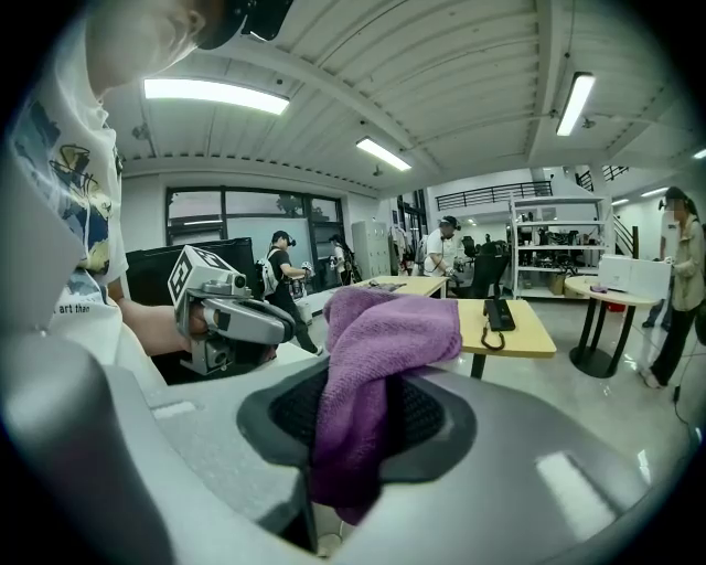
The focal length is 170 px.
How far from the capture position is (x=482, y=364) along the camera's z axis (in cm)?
67.7

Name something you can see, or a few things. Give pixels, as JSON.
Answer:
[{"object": "purple cloth", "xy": [380, 342]}]

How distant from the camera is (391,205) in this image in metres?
5.05

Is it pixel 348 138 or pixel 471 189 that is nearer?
pixel 348 138

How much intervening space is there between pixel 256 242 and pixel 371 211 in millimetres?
2996

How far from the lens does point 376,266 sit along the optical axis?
3824mm

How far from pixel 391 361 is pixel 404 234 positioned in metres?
5.29

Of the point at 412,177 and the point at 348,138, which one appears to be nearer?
the point at 348,138

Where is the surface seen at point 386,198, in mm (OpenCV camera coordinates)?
(809, -2307, 4290)

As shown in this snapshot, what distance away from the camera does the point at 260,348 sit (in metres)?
0.17

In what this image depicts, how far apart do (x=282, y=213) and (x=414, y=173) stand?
3.00 metres

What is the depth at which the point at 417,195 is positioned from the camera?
709.5 centimetres

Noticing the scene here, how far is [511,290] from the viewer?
265.6 cm

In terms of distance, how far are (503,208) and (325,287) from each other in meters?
8.82

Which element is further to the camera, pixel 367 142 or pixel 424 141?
pixel 424 141

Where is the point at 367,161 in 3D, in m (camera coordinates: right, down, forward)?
(0.198, -2.256, 2.740)

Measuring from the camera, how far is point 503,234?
21.275 feet

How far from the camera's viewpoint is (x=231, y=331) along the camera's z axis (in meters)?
0.14
